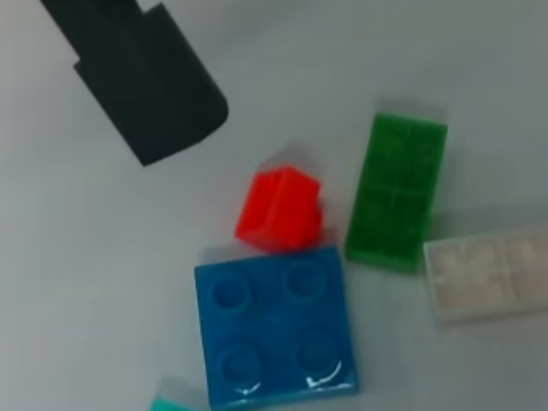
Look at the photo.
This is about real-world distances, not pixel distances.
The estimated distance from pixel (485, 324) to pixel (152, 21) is 107 millimeters.
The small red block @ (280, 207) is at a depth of 207 millimeters.
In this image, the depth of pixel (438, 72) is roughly 226 millimeters.
